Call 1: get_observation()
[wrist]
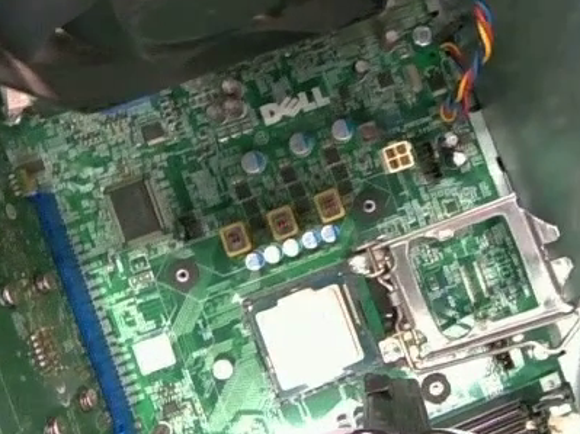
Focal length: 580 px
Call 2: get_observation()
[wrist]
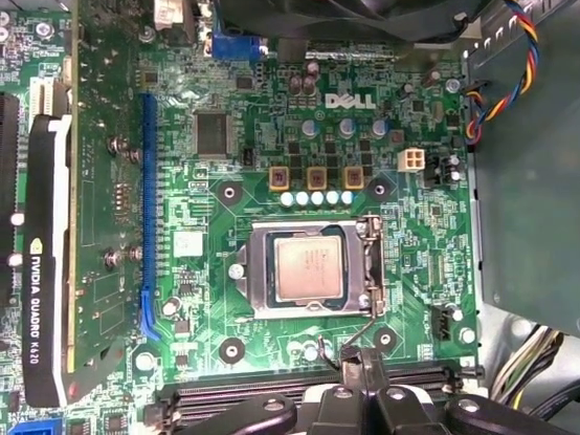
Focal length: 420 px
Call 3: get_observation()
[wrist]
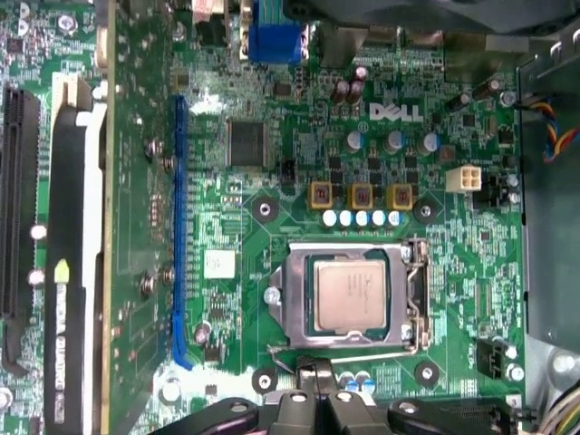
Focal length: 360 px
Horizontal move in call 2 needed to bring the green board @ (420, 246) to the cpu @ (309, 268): left.
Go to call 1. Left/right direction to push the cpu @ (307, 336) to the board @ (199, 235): left.
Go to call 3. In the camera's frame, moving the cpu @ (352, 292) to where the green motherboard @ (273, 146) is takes 0.04 meters to the left, 0.06 meters up and 0.00 meters forward.
